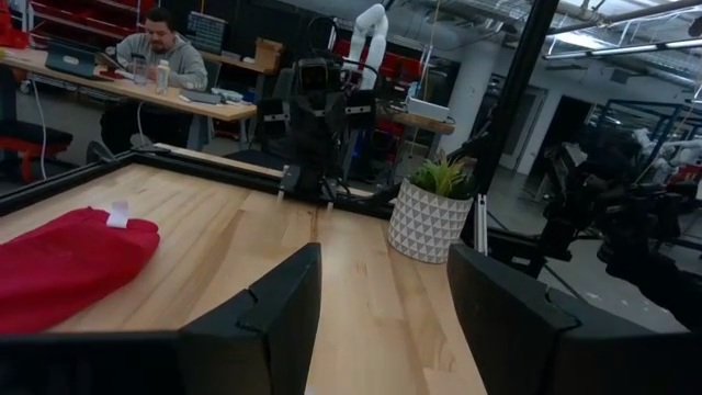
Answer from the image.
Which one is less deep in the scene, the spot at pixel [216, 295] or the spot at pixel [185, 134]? The spot at pixel [216, 295].
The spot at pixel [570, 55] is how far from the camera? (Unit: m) Approximately 4.81m.
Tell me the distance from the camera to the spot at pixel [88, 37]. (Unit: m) Approximately 4.04m.
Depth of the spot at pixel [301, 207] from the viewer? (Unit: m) Approximately 0.74m.
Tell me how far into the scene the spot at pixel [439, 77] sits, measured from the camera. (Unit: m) Approximately 4.94m.
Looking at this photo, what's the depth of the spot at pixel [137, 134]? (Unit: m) Approximately 2.63m.
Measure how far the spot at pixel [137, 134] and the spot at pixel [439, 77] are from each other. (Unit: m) Approximately 3.83m.
